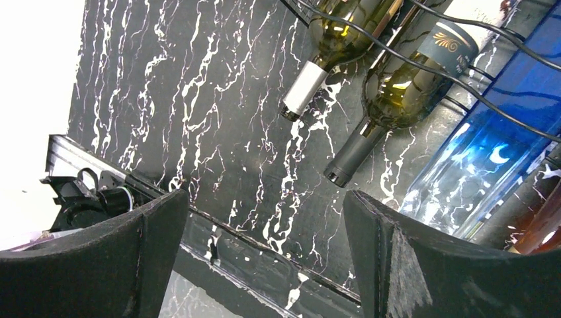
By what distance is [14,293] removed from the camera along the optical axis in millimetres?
52

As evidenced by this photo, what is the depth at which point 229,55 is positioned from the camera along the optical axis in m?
0.446

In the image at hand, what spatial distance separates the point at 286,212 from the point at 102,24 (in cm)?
55.5

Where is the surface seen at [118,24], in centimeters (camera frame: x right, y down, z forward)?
(-32.8, -27.7, 57.1)

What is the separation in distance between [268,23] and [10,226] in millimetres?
449

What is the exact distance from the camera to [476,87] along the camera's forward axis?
11.80 inches

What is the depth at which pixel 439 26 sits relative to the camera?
0.240 meters

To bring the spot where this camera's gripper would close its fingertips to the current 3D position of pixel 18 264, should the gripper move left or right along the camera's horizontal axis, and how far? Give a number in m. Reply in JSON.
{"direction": "left", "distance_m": 0.040}

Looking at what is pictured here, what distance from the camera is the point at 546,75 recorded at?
21.9 centimetres

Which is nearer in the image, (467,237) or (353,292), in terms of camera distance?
(467,237)

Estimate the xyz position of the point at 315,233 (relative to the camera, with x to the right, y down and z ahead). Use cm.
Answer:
(4.7, 9.6, 38.8)

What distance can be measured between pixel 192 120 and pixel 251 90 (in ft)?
0.407

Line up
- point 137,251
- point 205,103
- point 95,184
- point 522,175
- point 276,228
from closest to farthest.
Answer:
point 137,251, point 522,175, point 276,228, point 205,103, point 95,184

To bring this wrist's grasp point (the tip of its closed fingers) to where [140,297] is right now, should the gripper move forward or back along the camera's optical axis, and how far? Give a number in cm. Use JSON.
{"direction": "back", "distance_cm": 5.1}

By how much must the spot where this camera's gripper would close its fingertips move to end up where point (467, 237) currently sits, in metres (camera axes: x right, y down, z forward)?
(0.165, 0.046, 0.091)

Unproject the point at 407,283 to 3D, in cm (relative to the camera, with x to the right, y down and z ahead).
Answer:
(3.5, 3.4, 8.0)

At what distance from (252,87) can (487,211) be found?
0.325 meters

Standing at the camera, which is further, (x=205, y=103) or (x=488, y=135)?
(x=205, y=103)

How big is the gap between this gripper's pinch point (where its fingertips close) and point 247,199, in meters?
0.294

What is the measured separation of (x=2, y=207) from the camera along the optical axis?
1.204 ft

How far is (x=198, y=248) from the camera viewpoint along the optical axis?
492 mm

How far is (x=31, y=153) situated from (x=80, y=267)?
81.4 cm

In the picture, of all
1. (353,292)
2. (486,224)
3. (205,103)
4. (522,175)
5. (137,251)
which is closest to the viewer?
(137,251)

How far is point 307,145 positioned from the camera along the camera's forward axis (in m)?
0.390

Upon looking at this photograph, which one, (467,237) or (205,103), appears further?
(205,103)

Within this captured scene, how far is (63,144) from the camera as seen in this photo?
26.88 inches

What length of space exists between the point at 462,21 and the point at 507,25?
3.73 inches
